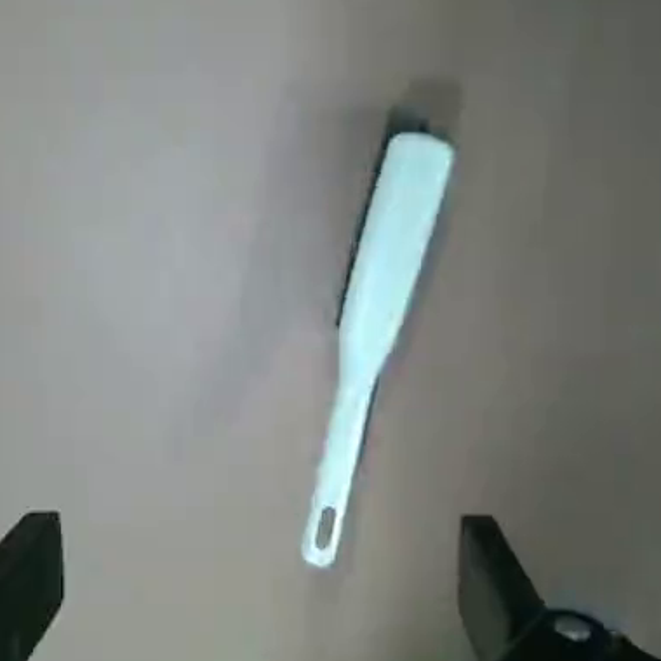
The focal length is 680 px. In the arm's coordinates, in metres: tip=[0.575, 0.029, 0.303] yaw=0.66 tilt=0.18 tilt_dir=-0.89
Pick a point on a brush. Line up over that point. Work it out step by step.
Brush: at (376, 317)
Going straight down, the gripper lands at: (294, 245)
Gap right in the image ≈ 0.054 m
Gap up in the image ≈ -0.043 m
Image right, in the arm's axes = (cos(yaw), sin(yaw)) = (cos(0.66), sin(0.66)) = (0.790, 0.613)
Image up, in the arm's axes = (-sin(yaw), cos(yaw)) = (-0.613, 0.790)
Move = gap right × image right + gap up × image up = 0.054 × (0.790, 0.613) + (-0.043) × (-0.613, 0.790) = (0.069, -0.001) m
Goal = tip + move = (0.575, 0.029) + (0.069, -0.001) = (0.644, 0.028) m
Distance to move = √(0.069² + (-0.001)²) = 0.069 m
Lined up to begin with (within 0.02 m)? 0.069 ≥ 0.02, so no
